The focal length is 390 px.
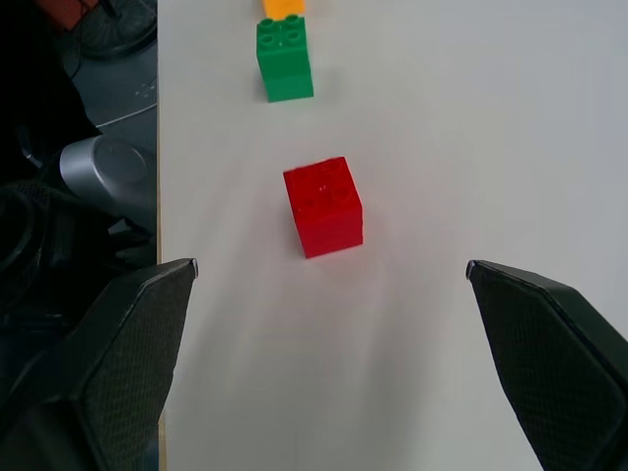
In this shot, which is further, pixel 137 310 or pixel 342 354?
pixel 342 354

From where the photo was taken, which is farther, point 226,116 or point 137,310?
point 226,116

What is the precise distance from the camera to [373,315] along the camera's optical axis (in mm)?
186

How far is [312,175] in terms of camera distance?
0.584 ft

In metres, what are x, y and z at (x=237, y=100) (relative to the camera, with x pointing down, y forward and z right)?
(-0.095, 0.272, -0.054)

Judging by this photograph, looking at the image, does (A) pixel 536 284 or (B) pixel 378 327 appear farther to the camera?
(B) pixel 378 327

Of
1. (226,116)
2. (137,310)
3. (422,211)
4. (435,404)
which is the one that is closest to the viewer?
(137,310)

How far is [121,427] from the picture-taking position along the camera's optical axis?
0.201ft

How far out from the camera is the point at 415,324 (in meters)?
0.18

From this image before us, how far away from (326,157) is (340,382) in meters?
0.13

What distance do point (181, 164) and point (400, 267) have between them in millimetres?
150

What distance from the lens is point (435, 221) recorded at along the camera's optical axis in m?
0.21

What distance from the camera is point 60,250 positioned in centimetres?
30.1

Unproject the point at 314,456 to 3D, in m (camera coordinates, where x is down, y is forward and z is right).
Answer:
(0.091, 0.159, 0.000)

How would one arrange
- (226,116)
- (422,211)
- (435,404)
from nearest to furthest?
1. (435,404)
2. (422,211)
3. (226,116)

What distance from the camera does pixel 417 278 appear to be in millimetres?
192

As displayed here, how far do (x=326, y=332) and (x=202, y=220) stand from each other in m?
0.10

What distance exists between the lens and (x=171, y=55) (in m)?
0.31

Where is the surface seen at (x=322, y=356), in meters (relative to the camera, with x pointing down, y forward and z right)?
(0.056, 0.180, 0.004)

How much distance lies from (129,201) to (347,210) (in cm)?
30.5

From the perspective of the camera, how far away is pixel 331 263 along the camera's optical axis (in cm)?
20.1

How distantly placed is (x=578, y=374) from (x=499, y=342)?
0.02 metres

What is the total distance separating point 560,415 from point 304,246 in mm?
132
